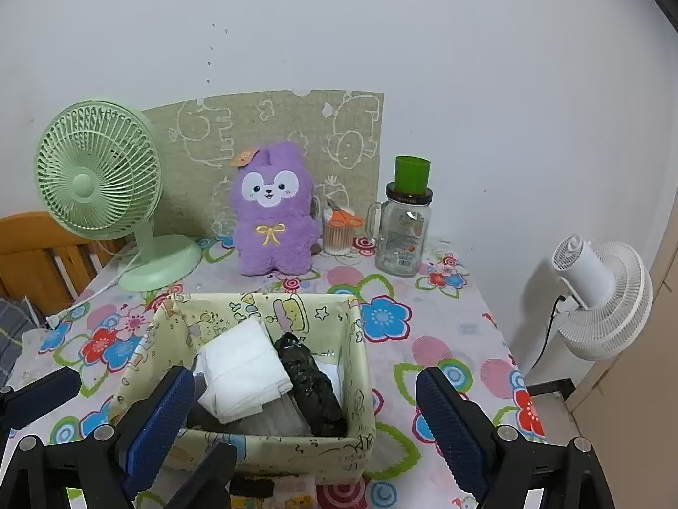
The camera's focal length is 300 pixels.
- the purple plush bunny @ (275, 233) width: 12.1 cm
- the purple plush bunny @ (275, 233) vs the box @ (327, 322) nearer camera: The box
- camera depth of the green cap @ (411, 173): 38.4 cm
